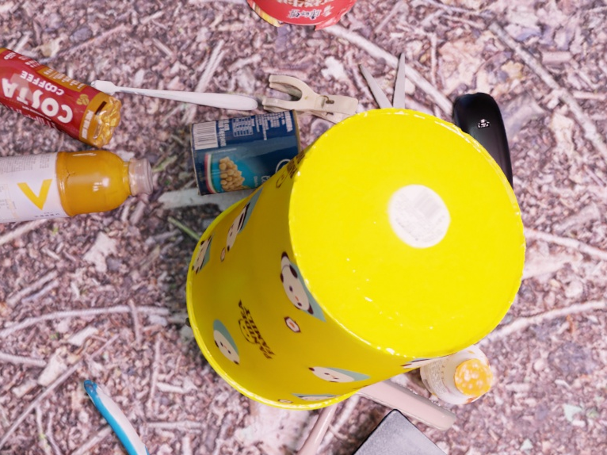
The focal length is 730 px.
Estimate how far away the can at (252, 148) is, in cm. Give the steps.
Edge pixels: (192, 160), (300, 145)
True size across the line of sight ≈ 11.2 cm
Apparent size = √((300 − 192)² + (160 − 145)²) = 109 px
Depth = focal length × true size / apparent size = 730 × 11.2 / 109 = 75.0 cm
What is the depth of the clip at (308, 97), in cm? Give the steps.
Edge pixels: (268, 86), (358, 102)
True size across the line of sight ≈ 9.7 cm
Apparent size = √((358 − 268)² + (102 − 86)²) = 91 px
Depth = focal length × true size / apparent size = 730 × 9.7 / 91 = 77.8 cm
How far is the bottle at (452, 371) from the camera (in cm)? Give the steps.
Edge pixels: (427, 389), (490, 365)
True size across the line of sight ≈ 6.6 cm
Apparent size = √((490 − 427)² + (389 − 365)²) = 67 px
Depth = focal length × true size / apparent size = 730 × 6.6 / 67 = 71.9 cm
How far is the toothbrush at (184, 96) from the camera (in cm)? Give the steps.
Edge pixels: (94, 87), (258, 104)
True size across the line of sight ≈ 17.8 cm
Apparent size = √((258 − 94)² + (104 − 87)²) = 165 px
Depth = focal length × true size / apparent size = 730 × 17.8 / 165 = 78.8 cm
